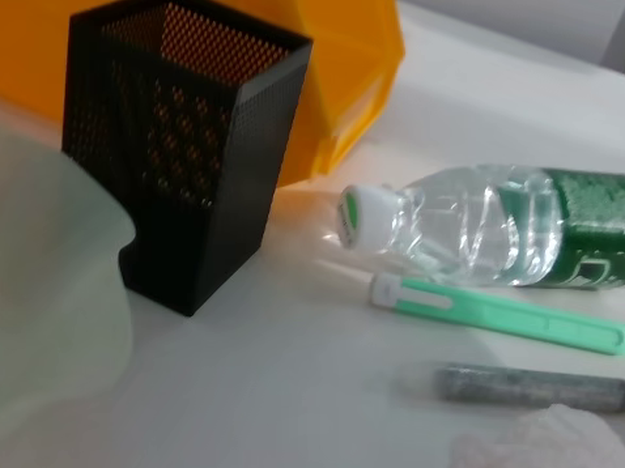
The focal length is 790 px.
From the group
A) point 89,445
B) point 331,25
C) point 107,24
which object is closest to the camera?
point 89,445

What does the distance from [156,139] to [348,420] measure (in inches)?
5.07

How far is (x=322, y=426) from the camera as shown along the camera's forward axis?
0.297 m

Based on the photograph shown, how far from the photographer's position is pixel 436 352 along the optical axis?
0.352 m

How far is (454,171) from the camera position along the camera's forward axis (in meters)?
0.387

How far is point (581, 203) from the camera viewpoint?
384 mm

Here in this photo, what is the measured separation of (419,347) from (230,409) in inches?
3.88

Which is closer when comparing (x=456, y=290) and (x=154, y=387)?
(x=154, y=387)

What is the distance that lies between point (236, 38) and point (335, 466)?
0.589ft

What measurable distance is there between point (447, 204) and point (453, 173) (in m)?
0.021

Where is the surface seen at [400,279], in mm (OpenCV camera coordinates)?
(41, 21, 369)

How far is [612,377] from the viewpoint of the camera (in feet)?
1.208

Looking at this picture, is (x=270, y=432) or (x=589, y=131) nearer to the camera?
(x=270, y=432)

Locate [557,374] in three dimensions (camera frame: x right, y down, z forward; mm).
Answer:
(102, 59, 338)

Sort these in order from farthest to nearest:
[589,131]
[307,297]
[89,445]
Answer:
[589,131], [307,297], [89,445]

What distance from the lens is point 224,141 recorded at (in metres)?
0.284

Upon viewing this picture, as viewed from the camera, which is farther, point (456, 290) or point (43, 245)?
point (456, 290)

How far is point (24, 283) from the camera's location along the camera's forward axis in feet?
0.974

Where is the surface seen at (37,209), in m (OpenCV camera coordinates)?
(-0.104, -0.009, 0.297)

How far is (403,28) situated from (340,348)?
461 millimetres

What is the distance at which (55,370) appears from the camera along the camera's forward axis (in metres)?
0.231

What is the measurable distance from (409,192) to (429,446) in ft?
0.409

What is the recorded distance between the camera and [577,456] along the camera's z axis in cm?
25.9
